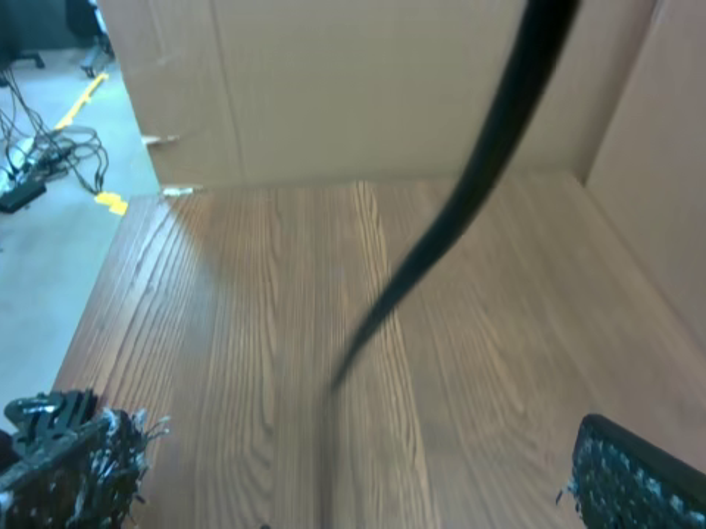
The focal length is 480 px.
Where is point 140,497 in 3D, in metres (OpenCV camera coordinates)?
(-0.212, 0.233, 0.478)

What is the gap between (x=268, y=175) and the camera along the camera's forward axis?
844 mm

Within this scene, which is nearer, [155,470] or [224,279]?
[155,470]

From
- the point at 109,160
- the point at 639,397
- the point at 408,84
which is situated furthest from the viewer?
the point at 109,160

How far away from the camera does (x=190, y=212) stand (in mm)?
807

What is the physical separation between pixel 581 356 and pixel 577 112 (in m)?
0.458

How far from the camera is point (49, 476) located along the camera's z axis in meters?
0.069

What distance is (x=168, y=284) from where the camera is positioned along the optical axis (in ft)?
2.261

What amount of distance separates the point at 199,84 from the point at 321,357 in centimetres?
45.1

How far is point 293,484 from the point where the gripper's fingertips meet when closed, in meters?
0.438

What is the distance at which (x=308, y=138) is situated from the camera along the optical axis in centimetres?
80.5

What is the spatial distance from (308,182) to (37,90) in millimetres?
3227

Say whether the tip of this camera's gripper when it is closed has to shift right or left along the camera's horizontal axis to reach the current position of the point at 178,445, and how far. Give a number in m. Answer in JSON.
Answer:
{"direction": "left", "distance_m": 0.189}

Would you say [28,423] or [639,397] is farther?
[639,397]

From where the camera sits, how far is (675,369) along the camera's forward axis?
57.3 centimetres

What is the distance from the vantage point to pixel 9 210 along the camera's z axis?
220.0 cm

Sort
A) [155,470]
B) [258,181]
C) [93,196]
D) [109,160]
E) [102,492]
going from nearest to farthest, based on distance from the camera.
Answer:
[102,492], [155,470], [258,181], [93,196], [109,160]

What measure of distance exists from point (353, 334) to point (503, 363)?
0.191 metres

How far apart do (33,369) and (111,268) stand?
3.683 feet

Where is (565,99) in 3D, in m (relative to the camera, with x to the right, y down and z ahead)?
(0.363, -0.282, 0.801)

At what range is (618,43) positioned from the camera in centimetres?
72.9

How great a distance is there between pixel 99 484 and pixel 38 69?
425.0 cm

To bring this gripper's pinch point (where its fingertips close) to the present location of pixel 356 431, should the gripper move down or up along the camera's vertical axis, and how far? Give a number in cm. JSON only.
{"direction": "down", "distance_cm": 14.9}

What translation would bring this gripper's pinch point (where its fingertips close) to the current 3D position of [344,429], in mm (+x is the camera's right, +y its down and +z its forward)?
(-11, 147, 431)

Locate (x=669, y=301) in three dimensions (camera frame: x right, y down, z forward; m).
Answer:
(0.442, 0.052, 0.651)

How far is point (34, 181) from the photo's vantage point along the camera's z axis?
236.1 cm

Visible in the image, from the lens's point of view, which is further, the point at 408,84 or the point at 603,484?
the point at 408,84
